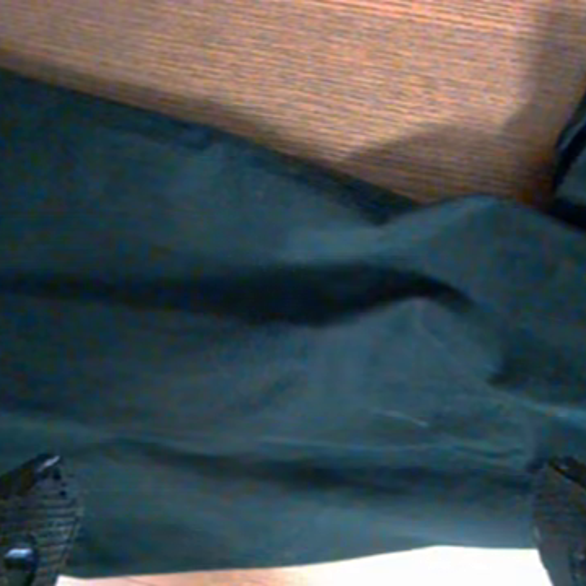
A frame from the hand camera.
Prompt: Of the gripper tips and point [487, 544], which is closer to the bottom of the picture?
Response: Point [487, 544].

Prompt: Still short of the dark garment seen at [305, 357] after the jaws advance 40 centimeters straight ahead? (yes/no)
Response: No.

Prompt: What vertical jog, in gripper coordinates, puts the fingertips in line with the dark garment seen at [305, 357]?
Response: 8.0 centimeters down.

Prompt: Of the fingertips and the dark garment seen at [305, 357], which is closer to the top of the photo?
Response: The dark garment seen at [305, 357].

